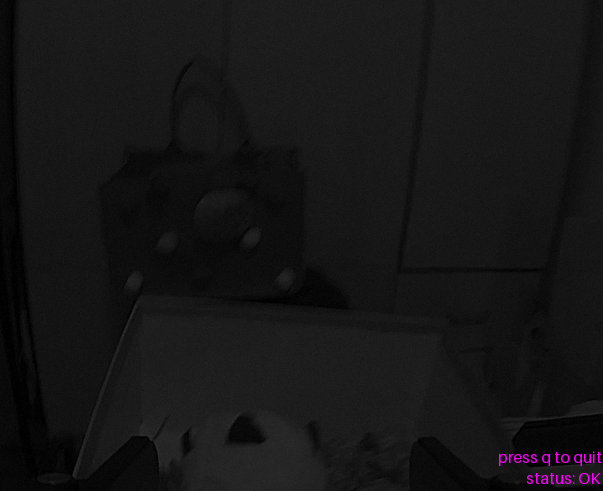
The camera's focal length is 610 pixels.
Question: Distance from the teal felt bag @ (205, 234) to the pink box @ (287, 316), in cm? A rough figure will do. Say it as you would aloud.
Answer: Forty-nine centimetres.

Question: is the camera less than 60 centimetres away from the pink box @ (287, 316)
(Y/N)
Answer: Y.

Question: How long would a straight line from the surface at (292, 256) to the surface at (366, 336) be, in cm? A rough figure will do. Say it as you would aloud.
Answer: Fifty-four centimetres.

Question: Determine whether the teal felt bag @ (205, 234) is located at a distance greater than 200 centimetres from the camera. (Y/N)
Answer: N.

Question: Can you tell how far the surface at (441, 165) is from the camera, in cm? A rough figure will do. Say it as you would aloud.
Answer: One hundred thirteen centimetres.

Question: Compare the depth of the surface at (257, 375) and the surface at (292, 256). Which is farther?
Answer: The surface at (292, 256).

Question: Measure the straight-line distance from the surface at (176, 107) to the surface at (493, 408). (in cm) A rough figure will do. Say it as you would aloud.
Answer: Eighty centimetres.

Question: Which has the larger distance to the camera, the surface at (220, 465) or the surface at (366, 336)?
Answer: The surface at (366, 336).

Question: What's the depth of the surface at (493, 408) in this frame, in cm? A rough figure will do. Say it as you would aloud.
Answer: Thirty-two centimetres.

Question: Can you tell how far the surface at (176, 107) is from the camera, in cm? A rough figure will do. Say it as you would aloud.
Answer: Ninety-eight centimetres.

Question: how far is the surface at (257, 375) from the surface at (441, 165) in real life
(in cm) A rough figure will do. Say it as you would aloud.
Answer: Eighty-two centimetres.

